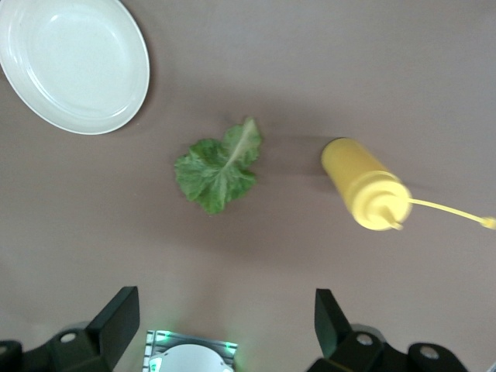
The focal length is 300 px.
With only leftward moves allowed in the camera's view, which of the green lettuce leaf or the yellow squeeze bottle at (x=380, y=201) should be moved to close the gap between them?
the yellow squeeze bottle

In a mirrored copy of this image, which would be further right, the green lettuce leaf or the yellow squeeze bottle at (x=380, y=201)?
the green lettuce leaf

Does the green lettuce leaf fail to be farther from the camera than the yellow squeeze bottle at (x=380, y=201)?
no

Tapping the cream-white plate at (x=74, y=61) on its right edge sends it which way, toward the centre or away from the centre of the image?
away from the centre

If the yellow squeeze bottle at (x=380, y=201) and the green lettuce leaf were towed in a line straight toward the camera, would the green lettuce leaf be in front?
no

